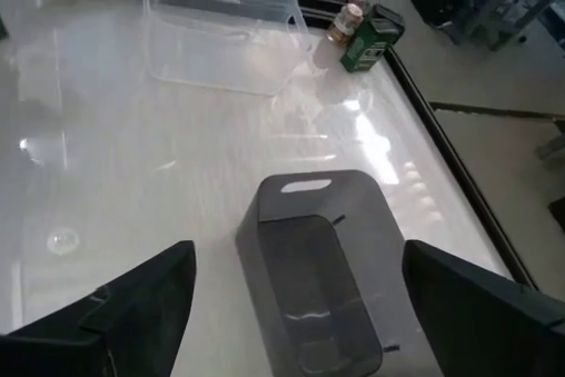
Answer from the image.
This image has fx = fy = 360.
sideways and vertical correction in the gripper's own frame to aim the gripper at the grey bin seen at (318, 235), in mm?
right: 40 millimetres, down: 124 millimetres
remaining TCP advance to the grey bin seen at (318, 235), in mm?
270 millimetres
